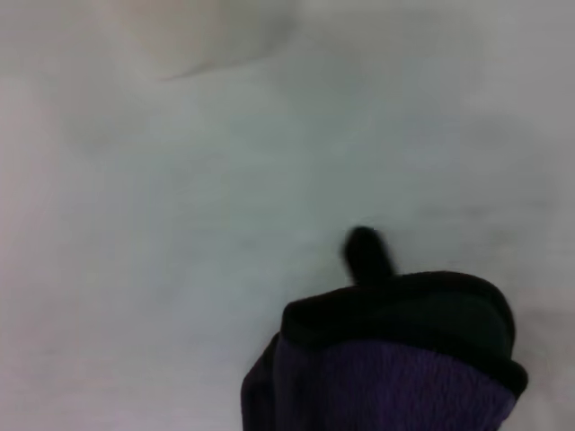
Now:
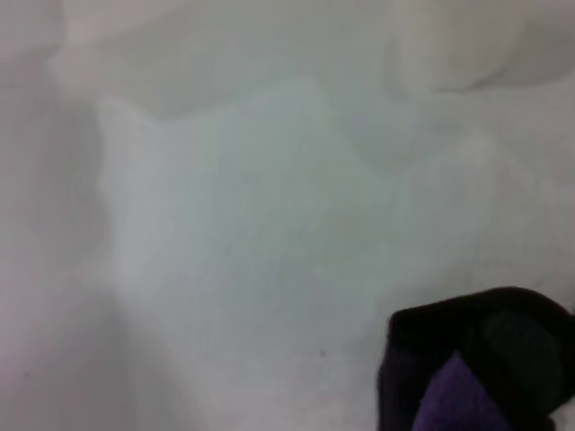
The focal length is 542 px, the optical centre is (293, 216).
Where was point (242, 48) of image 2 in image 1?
out of view
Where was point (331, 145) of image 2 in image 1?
[94, 143]
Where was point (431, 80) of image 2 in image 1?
[178, 67]
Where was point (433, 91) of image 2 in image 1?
[182, 77]
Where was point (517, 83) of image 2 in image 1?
[254, 61]
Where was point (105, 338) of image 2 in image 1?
out of view
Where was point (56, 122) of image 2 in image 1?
out of view
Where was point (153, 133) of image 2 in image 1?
out of view
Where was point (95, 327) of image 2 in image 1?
out of view
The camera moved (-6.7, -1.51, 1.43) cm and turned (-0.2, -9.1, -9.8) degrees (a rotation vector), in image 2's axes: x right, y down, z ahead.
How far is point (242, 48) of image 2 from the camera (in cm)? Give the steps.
In image 1: out of view, so can't triangulate
Estimated depth ≈ 29.5 cm
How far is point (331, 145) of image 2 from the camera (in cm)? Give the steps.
In image 1: (94, 143)
Lens distortion: small
Without the rotation = (94, 143) rotated by (0.2, 9.1, 9.8) degrees = (201, 120)
Disparity in x = 201 - 331 = -130 px
Pixels from centre = 201 - 293 = -92 px
Depth = (focal length · move right - pixels from centre · move ahead) / disparity = (542 · (-6.7) - (-92) · 1.43) / (-130) = (-3631.4 - (-131.56)) / (-130) = -3499.84 / (-130) = 26.9 cm
